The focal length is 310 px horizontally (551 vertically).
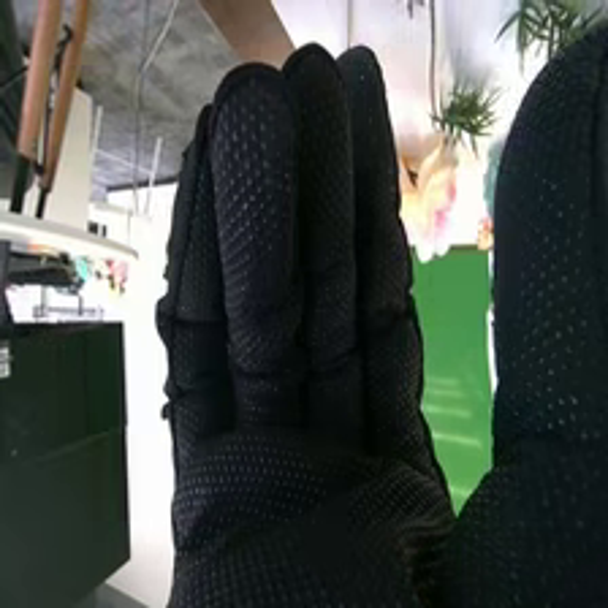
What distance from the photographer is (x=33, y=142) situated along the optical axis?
1.936 feet

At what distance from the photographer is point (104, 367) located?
75.3 cm

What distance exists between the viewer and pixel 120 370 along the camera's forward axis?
79.2 cm

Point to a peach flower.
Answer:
[430,196]

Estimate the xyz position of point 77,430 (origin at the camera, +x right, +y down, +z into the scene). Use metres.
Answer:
(-0.521, 0.164, 0.689)

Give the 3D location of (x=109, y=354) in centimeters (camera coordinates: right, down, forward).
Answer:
(-49.7, 7.5, 76.9)

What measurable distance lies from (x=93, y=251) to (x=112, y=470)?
330 mm

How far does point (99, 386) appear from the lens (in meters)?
0.74

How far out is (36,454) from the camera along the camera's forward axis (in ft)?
2.02

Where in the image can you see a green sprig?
(465, 112)

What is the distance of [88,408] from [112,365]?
3.18 inches

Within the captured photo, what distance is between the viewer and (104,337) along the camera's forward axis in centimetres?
76.0

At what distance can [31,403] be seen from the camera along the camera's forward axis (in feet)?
2.01

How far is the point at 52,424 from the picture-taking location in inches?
25.40
